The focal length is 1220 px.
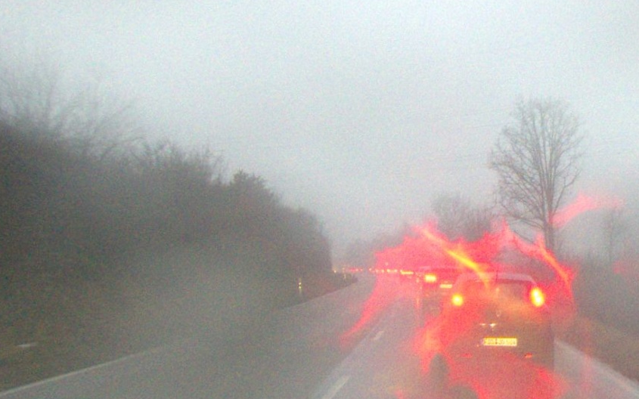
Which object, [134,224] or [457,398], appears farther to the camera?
[134,224]

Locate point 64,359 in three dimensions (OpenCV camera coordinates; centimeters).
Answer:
(-404, 246, 2021)

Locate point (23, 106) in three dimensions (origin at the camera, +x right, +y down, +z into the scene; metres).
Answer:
(-8.96, -2.70, 39.34)

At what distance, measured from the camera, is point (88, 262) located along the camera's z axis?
34151mm

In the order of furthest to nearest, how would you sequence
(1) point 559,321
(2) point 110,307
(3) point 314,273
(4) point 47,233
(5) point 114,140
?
(3) point 314,273, (5) point 114,140, (4) point 47,233, (2) point 110,307, (1) point 559,321

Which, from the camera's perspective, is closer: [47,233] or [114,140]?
[47,233]

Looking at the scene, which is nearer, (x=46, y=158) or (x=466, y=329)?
(x=466, y=329)

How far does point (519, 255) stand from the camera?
16587 mm

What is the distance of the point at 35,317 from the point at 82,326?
1.14 metres

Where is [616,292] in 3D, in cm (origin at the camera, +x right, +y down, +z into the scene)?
(1149, 342, 4635)

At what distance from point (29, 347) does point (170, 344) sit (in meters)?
2.57

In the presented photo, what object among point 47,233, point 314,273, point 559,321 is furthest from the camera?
point 314,273

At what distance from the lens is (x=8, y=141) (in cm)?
3259

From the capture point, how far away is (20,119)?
36857mm

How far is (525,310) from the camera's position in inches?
651

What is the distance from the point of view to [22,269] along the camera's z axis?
29370 millimetres

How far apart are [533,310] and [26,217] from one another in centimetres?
1897

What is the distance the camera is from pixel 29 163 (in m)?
34.1

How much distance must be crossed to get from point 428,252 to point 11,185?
49.2 ft

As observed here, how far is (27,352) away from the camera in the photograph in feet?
73.8

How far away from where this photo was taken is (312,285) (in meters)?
57.5

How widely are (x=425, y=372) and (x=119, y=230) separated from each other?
2549cm

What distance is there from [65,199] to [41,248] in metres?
5.19
